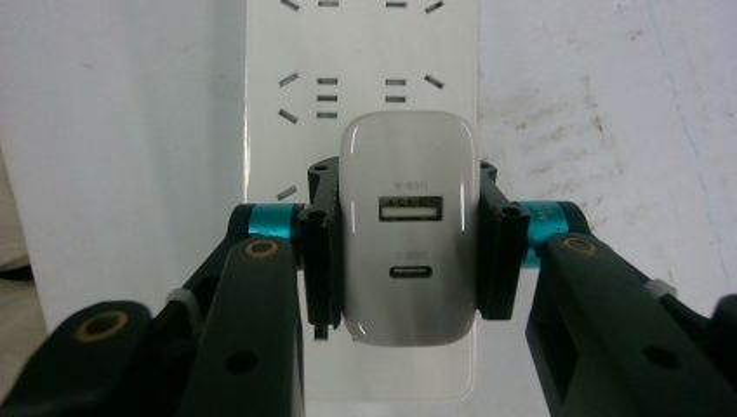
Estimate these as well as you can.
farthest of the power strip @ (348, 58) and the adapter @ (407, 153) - the power strip
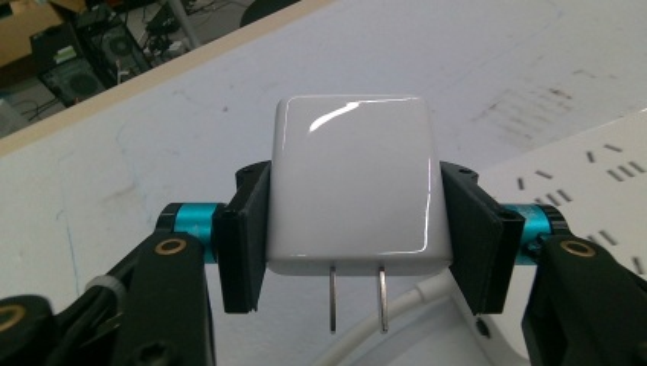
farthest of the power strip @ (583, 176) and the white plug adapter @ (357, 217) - the power strip
